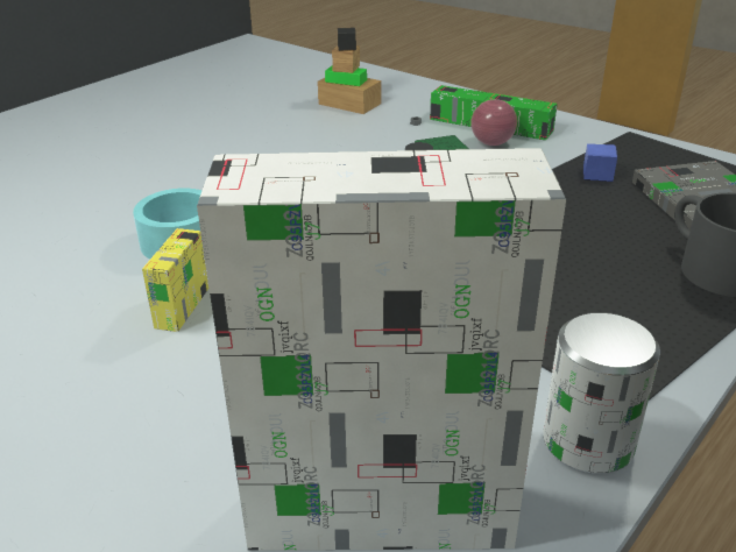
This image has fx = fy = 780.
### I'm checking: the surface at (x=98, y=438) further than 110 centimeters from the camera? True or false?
false

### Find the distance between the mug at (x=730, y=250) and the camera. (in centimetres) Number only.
79.9

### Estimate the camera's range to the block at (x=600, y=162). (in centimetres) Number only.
103.8

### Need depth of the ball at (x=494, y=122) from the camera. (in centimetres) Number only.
111.5

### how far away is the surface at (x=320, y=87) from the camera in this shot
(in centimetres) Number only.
129.3

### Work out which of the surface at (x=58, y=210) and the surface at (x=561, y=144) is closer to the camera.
surface at (x=58, y=210)

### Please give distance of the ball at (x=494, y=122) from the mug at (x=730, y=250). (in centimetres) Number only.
41.5

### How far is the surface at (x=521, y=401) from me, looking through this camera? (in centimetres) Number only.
48.6

